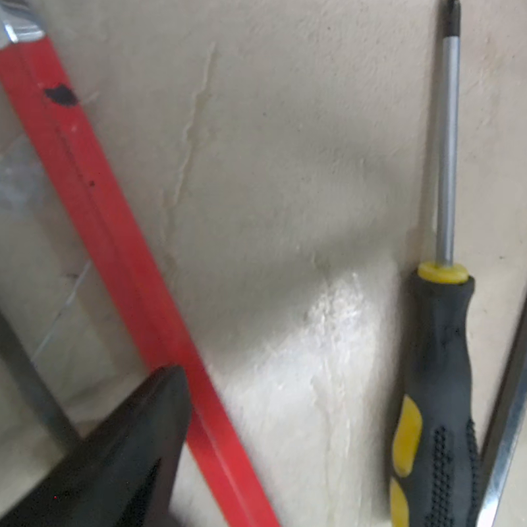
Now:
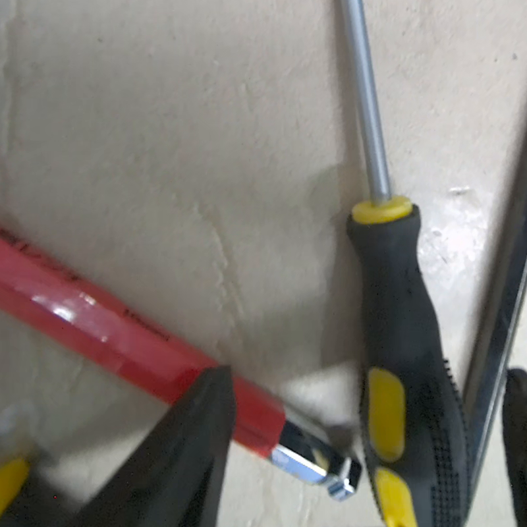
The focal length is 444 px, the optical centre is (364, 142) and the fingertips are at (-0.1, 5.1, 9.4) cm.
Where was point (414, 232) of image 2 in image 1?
[466, 295]
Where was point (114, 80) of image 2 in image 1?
[269, 148]
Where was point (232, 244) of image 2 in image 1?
[335, 290]
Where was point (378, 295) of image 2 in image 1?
[425, 338]
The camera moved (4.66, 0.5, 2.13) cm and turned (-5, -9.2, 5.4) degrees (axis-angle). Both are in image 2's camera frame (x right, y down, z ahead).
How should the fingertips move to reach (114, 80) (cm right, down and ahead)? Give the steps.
In image 1: (269, 148)
Lens distortion: small
With the camera's turn undone = (269, 148) rotated by (5, 9.2, -5.4) degrees = (341, 115)
Shift in x = 341 - 114 = 227 px
Pixels from centre = 341 - 364 = -23 px
Depth = (focal length · move right - pixels from centre · move ahead) / shift = (444 · 4.66 - (-23) · 2.13) / 227 = (2069.04 - (-48.99)) / 227 = 2118.03 / 227 = 9.3 cm
Right of the camera = (x - centre x) · depth / focal length = (114 - 364) · 9.3 / 444 = -5.2 cm
Down from the camera = (y - centre y) · depth / focal length = (80 - 142) · 9.3 / 444 = -1.3 cm
From the fingertips = (right, down, depth) - fingertips = (-5.2, -1.3, 9.3) - (-0.1, 5.1, 9.4) = (-5.1, -6.4, -0.1) cm
If I closed now, would that point be between the fingertips? no
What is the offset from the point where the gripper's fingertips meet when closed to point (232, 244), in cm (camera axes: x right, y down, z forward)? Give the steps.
In image 1: (335, 290)
Lens distortion: small
With the camera's turn undone = (335, 290) rotated by (5, 9.2, -5.4) degrees = (418, 247)
Shift in x = 418 - 232 = 186 px
Pixels from centre = 418 - 364 = 54 px
Depth = (focal length · move right - pixels from centre · move ahead) / shift = (444 · 4.66 - 54 · 2.13) / 186 = (2069.04 - 115.02) / 186 = 1954.02 / 186 = 10.5 cm
Right of the camera = (x - centre x) · depth / focal length = (232 - 364) · 10.5 / 444 = -3.1 cm
Down from the camera = (y - centre y) · depth / focal length = (244 - 142) · 10.5 / 444 = 2.4 cm
From the fingertips = (right, down, depth) - fingertips = (-3.1, 2.4, 10.5) - (-0.1, 5.1, 9.4) = (-3.0, -2.7, 1.1) cm
If I closed now, would that point be between the fingertips? no
